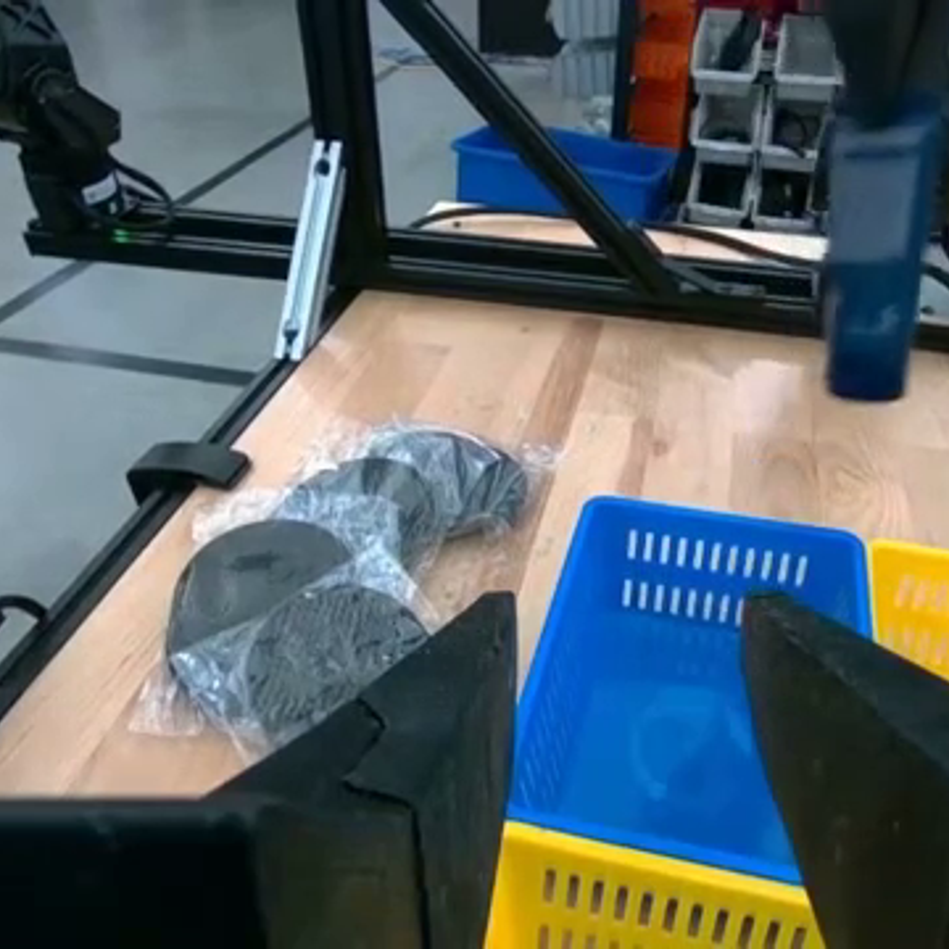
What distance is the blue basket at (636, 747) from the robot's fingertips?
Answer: 237 mm
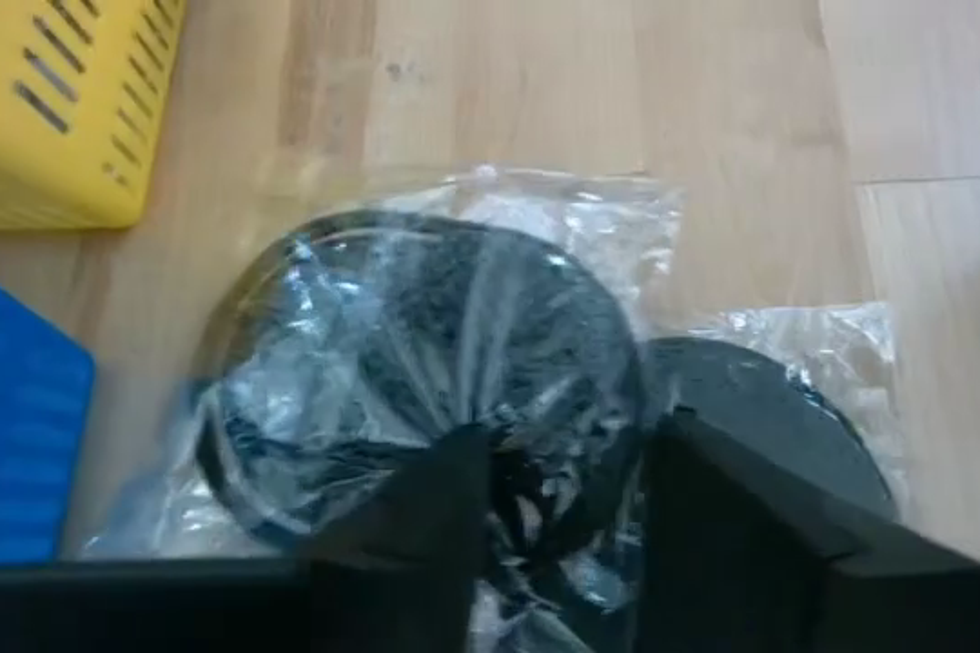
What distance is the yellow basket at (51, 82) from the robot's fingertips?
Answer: 115 mm
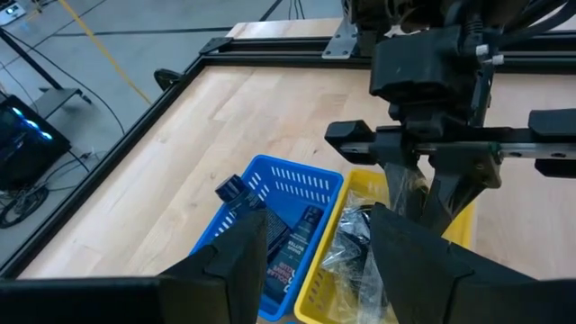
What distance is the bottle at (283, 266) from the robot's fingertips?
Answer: 208 mm
